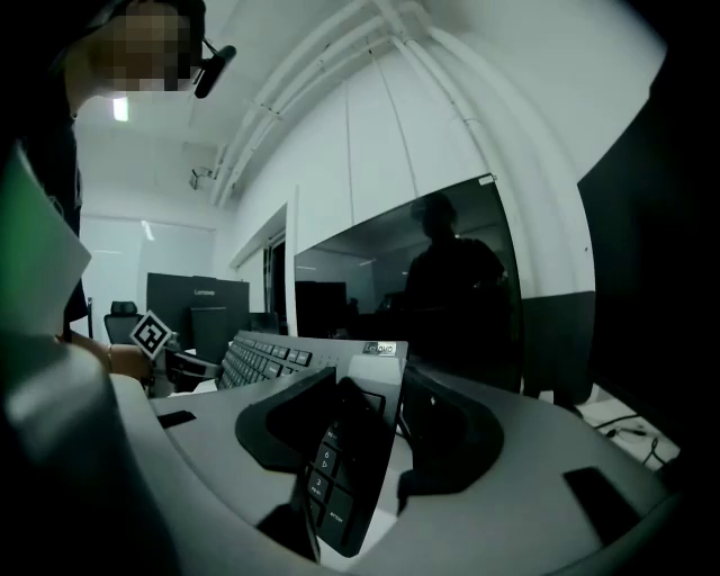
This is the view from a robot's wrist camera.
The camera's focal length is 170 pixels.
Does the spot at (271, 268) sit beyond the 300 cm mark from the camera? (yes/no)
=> No
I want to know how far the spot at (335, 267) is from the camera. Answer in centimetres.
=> Looks like 43.5 cm.
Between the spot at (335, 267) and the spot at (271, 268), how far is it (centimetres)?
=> About 149.9 cm.
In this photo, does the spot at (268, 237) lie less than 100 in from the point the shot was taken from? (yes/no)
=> Yes
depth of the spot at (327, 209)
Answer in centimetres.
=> About 83.2 cm.
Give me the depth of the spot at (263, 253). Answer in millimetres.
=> Approximately 1671 mm.
